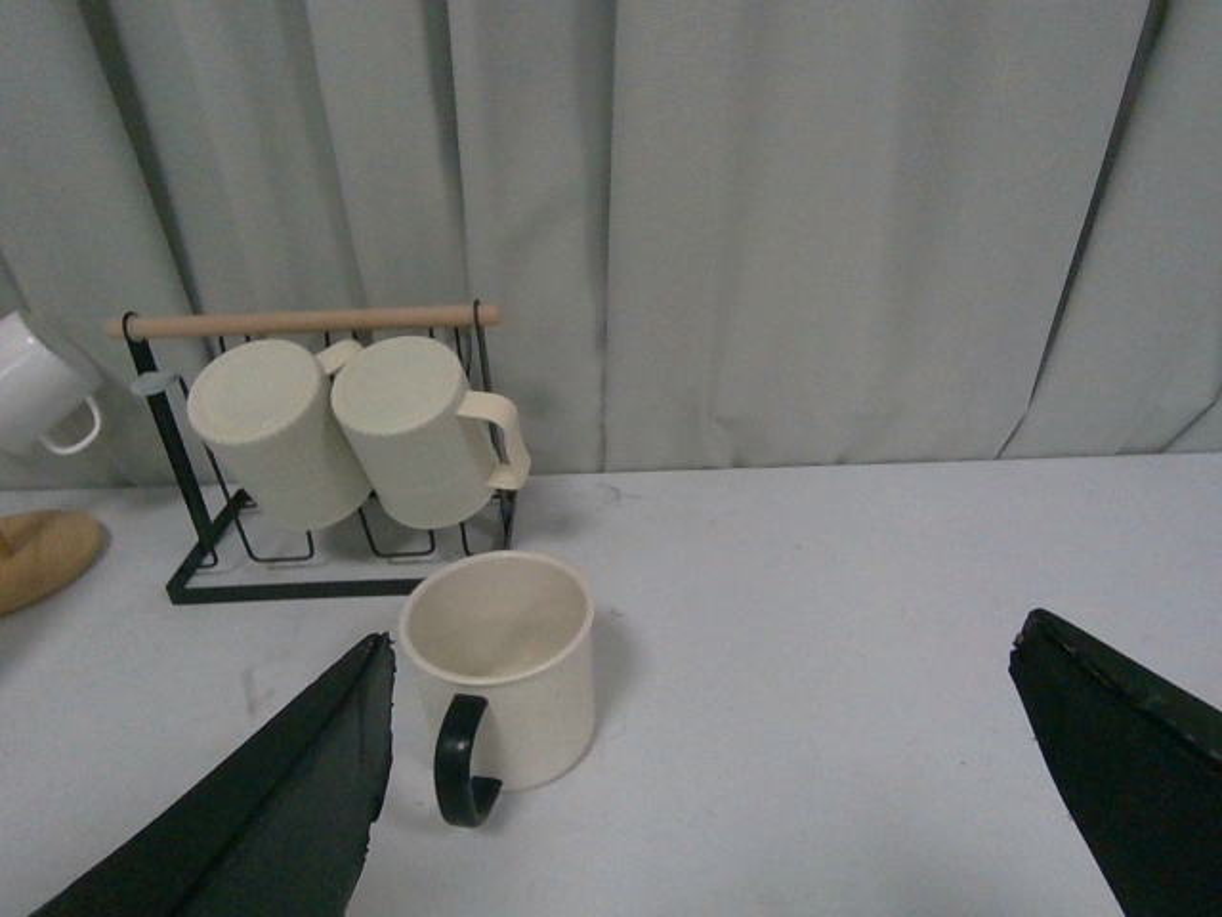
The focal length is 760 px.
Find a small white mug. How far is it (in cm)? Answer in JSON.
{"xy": [409, 411], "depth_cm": 41.0}
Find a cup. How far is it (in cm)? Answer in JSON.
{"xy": [493, 631], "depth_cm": 43.3}
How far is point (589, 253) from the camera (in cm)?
51.2
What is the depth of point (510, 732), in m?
0.350
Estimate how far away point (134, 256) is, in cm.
50.7
